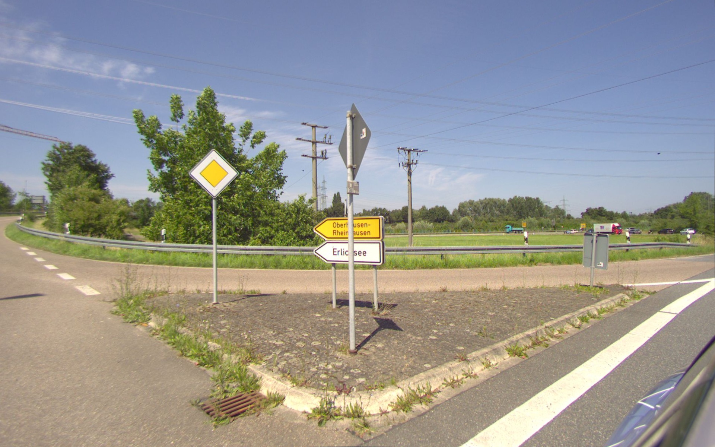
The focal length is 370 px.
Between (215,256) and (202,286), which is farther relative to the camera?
(215,256)

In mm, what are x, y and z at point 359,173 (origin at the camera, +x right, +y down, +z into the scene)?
(76, -478, 3960)

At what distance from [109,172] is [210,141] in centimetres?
5277

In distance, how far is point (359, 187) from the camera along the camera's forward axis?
4.03 meters

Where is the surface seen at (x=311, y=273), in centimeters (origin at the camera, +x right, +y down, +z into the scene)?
(-135, 170, 1200)

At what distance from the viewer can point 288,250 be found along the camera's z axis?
1424cm

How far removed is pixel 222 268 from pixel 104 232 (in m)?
21.7

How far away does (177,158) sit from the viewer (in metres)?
18.1

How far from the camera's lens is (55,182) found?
35.4 m

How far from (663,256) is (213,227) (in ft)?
75.0

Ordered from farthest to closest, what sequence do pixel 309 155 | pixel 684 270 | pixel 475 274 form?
pixel 309 155 → pixel 684 270 → pixel 475 274

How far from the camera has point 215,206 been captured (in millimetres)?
17391

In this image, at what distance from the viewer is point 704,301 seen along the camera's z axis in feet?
23.7

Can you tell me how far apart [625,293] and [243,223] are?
1457 centimetres

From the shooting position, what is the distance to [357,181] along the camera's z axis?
398 cm

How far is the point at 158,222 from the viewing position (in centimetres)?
1924

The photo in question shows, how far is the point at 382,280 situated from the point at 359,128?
6.93m

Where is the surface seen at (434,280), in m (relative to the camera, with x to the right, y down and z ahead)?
(2.25, 1.63, 10.20)

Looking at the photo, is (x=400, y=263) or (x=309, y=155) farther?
(x=309, y=155)

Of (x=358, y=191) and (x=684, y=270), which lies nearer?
(x=358, y=191)

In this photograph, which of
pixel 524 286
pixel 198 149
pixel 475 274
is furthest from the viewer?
pixel 198 149

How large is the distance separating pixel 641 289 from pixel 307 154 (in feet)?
140

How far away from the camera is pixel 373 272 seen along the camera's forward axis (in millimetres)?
12332
